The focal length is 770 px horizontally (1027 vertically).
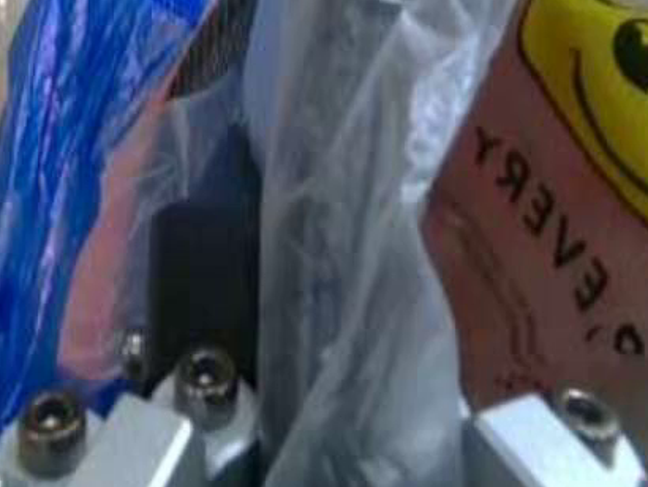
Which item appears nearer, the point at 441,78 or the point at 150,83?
the point at 441,78

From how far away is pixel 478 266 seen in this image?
251 millimetres

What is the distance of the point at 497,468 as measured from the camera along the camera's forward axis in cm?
8.8

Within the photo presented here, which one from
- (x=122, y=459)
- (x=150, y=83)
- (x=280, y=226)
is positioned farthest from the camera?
(x=150, y=83)

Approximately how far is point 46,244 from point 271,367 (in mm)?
55

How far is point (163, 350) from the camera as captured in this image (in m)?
0.11

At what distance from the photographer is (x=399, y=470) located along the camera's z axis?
0.09 meters

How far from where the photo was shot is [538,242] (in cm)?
24.1

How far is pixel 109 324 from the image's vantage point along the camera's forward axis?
0.439 ft

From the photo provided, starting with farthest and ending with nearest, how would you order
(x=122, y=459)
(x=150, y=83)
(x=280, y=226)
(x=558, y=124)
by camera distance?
(x=558, y=124) > (x=150, y=83) > (x=280, y=226) > (x=122, y=459)

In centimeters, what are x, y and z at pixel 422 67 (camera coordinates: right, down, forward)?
(1.1, -1.6, 9.3)

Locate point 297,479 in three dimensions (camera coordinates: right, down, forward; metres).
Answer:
(-0.003, 0.021, 0.095)

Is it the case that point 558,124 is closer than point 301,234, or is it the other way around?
point 301,234

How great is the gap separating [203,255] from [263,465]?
2.6 cm

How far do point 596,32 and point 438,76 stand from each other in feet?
0.43

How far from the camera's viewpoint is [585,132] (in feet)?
0.73

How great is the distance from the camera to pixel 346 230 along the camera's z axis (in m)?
0.10

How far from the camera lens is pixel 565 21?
0.21 m

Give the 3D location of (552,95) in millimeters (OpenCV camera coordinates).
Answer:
(62, -31, 226)

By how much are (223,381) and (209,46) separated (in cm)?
5.2

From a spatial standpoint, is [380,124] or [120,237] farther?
[120,237]

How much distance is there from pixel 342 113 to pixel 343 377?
0.079 ft

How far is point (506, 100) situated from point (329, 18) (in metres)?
0.14
